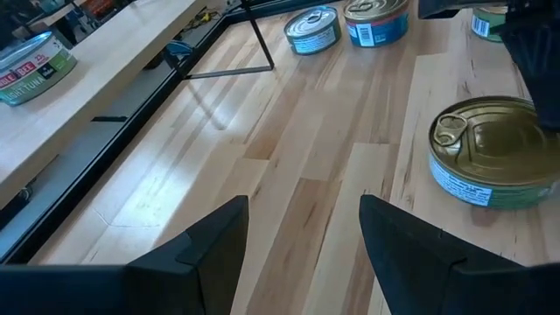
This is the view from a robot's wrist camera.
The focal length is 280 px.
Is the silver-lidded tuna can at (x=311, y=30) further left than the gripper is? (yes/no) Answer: No
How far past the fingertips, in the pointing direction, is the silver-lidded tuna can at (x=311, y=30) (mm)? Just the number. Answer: 355
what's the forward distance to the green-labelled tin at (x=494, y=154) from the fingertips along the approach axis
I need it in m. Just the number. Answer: 0.082
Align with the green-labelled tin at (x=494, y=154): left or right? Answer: right
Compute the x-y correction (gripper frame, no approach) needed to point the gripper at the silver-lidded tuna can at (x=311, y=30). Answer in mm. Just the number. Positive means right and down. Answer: (32, -93)
